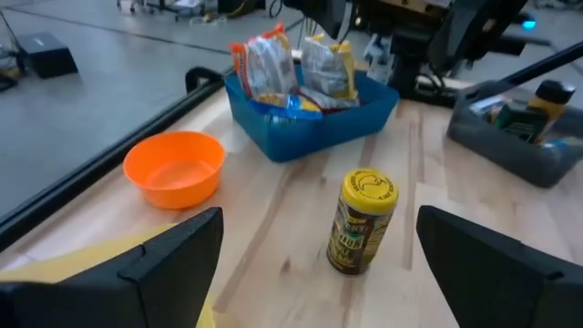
Tell me how wide the small yellow-lidded jar @ x=369, y=195 is. Give it in cm. Answer: 4.6 centimetres
which one is more distant the small yellow-lidded jar @ x=369, y=195 or the orange bowl @ x=173, y=163 Answer: The orange bowl
